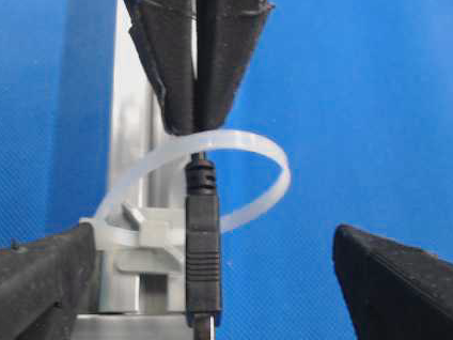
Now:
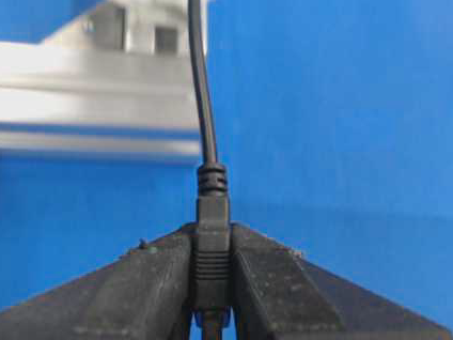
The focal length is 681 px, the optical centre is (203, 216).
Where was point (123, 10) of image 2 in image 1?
[99, 253]
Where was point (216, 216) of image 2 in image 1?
moved
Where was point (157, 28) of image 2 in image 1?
[143, 277]
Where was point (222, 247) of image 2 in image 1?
moved
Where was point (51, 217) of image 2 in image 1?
out of view
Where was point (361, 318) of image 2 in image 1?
on the gripper
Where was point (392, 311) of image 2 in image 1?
on the gripper
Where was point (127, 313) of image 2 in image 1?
on the gripper
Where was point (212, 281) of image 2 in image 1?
moved
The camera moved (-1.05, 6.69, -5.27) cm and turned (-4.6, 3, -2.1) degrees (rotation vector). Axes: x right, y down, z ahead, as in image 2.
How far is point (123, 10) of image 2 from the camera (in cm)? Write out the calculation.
Same point in image 1: (99, 253)
Lens distortion: small
Corrected for the turn = (99, 253) rotated by (4.6, -3, 2.1) degrees = (62, 194)
Parallax in y = 194 - 10 = 184 px
Pixels from centre = 194 - 216 = -22 px
Depth = (focal length * move down - pixels from centre * move ahead) / parallax = (681 * 6.69 - (-22) * (-5.27)) / 184 = (4555.89 - 115.94) / 184 = 4439.95 / 184 = 24.1 cm
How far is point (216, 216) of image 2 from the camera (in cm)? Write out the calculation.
Same point in image 1: it moved, so can't triangulate
Estimated depth: about 15.1 cm
